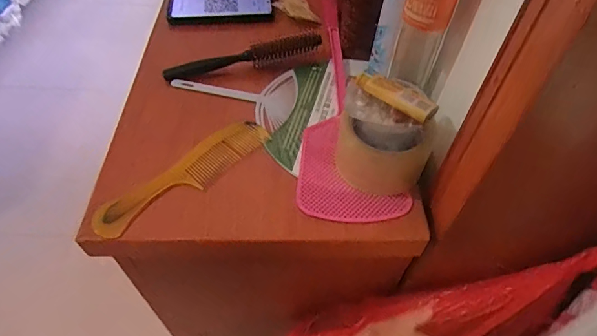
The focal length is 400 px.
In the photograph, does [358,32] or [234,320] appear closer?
[358,32]

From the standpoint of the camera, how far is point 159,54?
58.1cm

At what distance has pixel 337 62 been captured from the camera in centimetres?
55.4

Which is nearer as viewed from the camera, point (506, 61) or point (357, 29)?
point (506, 61)

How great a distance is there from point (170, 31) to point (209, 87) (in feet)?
0.485

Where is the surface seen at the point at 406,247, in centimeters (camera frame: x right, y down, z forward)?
(10.8, 7.9, 39.5)

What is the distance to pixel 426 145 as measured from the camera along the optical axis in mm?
401

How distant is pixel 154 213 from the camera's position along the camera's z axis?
1.309ft

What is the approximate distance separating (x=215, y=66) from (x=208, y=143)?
137 millimetres

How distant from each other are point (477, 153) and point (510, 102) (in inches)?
2.30

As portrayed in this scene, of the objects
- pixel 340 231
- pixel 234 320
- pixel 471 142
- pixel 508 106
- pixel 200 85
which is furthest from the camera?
pixel 234 320

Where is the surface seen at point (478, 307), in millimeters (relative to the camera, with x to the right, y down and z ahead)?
(204, 158, 448)

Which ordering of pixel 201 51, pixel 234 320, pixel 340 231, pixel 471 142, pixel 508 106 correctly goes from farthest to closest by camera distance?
pixel 234 320, pixel 201 51, pixel 340 231, pixel 471 142, pixel 508 106

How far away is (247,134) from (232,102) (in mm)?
84

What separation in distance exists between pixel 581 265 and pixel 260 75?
0.439 metres

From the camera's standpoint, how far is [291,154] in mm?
454

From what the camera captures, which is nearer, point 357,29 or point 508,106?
point 508,106

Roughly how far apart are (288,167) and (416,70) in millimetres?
186

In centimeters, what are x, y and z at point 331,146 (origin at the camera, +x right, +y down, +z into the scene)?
(3.8, -2.5, 46.1)

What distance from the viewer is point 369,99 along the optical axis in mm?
389

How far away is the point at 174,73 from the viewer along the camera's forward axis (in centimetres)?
51.9

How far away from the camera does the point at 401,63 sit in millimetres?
452

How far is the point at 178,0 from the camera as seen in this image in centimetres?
63.4
